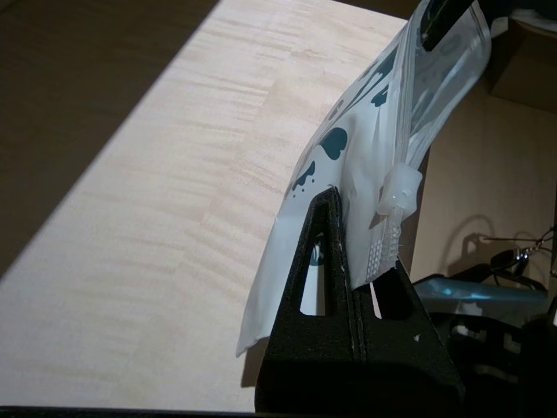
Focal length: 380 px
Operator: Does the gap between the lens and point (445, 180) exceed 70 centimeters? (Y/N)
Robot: Y
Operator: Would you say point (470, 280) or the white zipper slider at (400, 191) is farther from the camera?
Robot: That's point (470, 280).
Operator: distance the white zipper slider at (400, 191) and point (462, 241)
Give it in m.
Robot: Roughly 1.097 meters in a straight line.
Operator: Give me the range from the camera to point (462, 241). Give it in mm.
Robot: I'd estimate 1058 millimeters.
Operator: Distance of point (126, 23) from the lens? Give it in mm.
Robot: Roughly 324 millimeters.
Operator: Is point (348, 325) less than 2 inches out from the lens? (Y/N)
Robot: N
